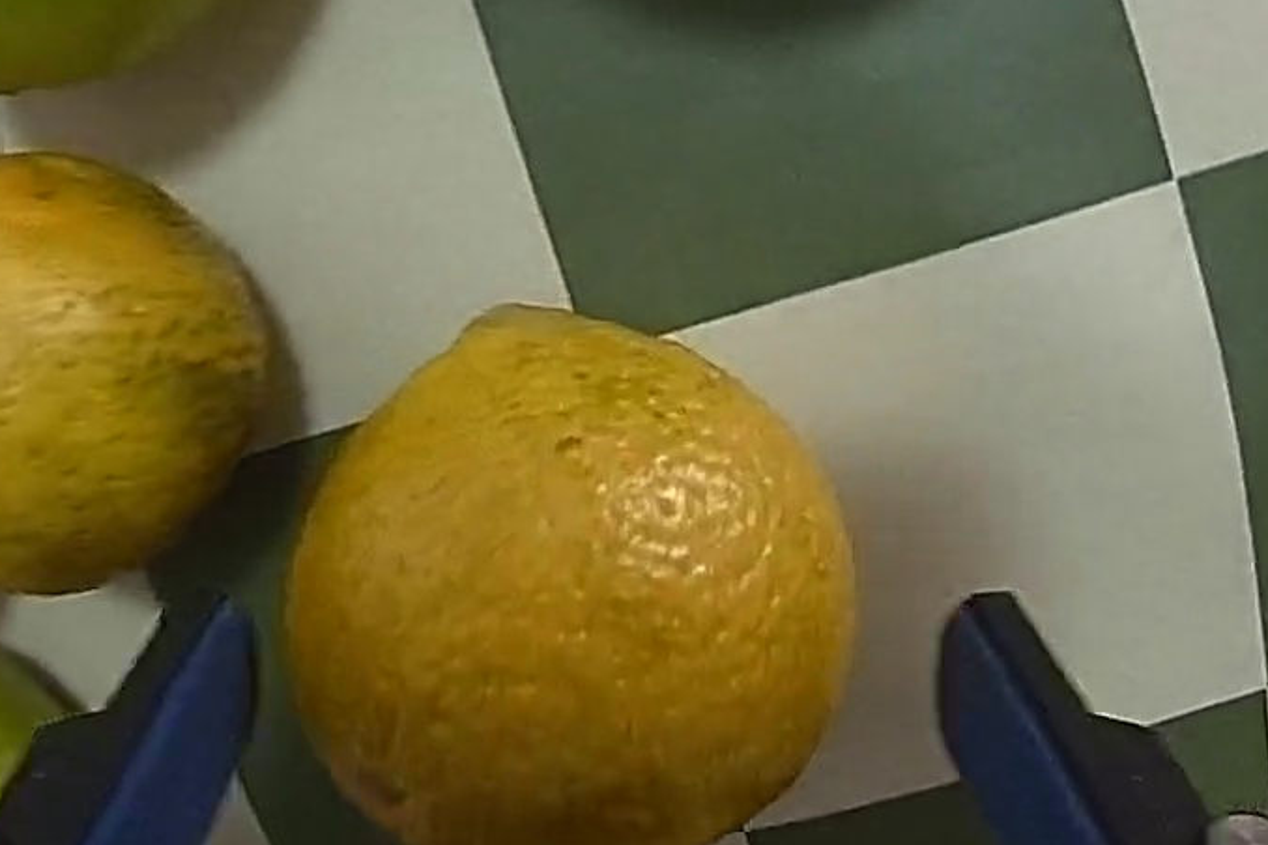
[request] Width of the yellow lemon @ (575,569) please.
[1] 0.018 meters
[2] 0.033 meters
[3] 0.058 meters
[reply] 3
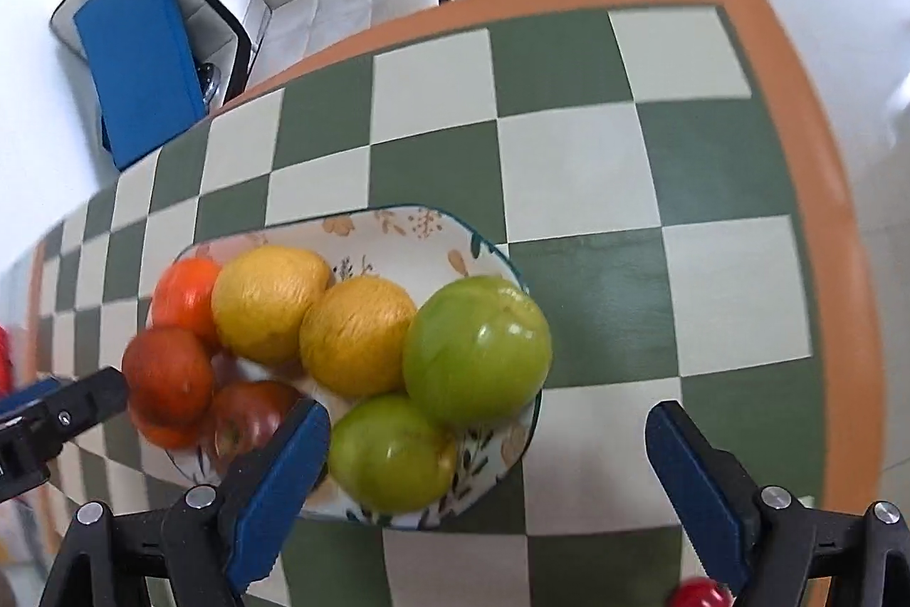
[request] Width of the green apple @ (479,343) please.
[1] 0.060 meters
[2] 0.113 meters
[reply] 1
